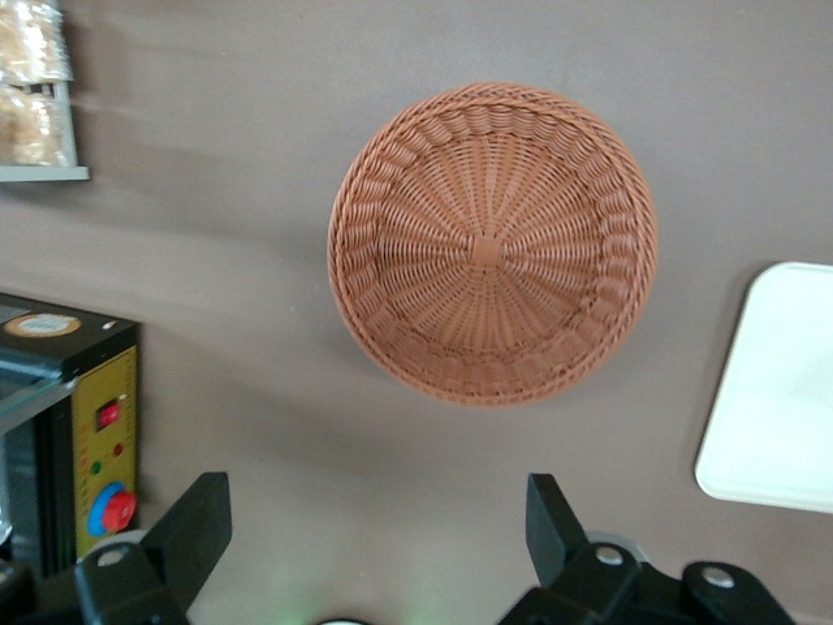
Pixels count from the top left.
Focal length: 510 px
<question>In the image from the wrist camera, what shift lines the gripper up on the basket near [493, 240]?</question>
<answer>Shift 84 millimeters to the right and 73 millimeters up.</answer>
<question>How far does the arm still need to advance before the fingertips are even with the basket near [493, 240]?</question>
<answer>That'd be 335 millimeters.</answer>
